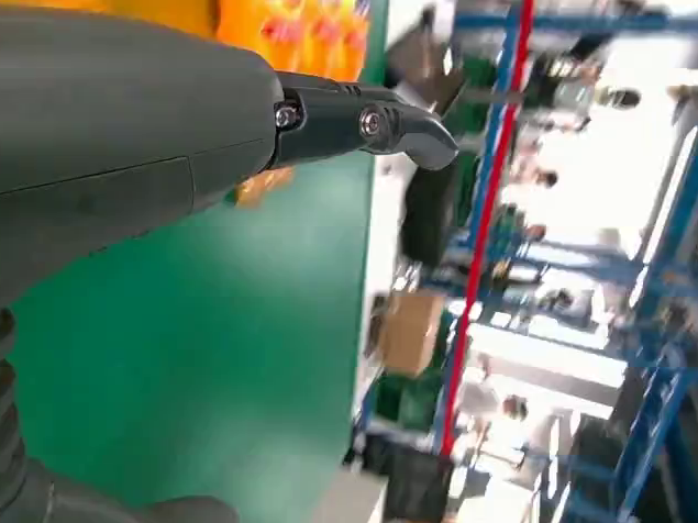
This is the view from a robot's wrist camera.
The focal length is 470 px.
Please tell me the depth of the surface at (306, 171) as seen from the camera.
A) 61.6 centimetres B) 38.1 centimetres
A

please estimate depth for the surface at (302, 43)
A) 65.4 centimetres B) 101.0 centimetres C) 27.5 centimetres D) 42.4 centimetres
D

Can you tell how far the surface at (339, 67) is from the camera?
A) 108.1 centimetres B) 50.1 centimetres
B

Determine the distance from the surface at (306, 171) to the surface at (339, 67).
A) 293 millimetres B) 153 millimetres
B

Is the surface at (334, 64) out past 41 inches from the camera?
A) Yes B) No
B

